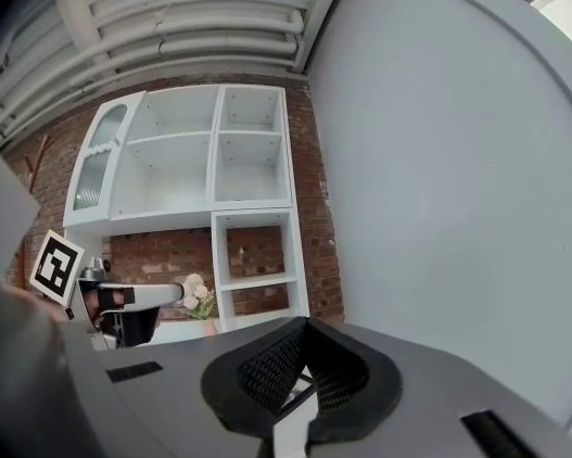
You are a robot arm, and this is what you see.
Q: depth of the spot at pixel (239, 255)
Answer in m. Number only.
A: 0.846
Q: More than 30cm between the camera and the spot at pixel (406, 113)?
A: Yes.
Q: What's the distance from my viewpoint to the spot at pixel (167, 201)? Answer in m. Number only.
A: 0.755
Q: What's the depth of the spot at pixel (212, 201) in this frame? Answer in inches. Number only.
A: 22.0
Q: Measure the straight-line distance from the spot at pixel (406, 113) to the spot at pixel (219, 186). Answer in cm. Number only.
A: 75.2
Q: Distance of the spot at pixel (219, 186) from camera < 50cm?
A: No.
